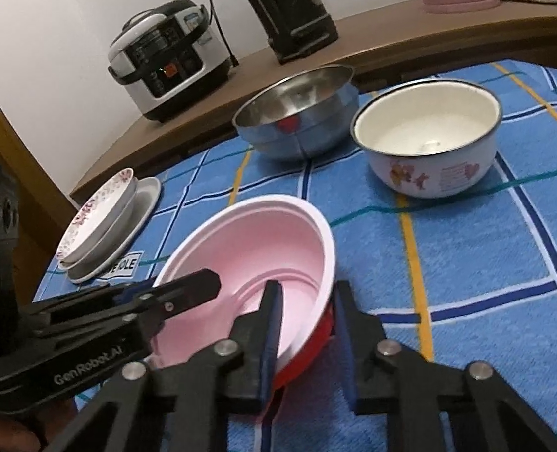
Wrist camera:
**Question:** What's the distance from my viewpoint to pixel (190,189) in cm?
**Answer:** 35.8 cm.

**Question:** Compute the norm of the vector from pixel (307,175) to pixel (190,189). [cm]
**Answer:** 16.2 cm.

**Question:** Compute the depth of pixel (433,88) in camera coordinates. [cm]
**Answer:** 19.6 cm.

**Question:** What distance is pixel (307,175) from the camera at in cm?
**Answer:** 26.6 cm.

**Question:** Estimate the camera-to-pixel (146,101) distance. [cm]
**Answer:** 49.1 cm.

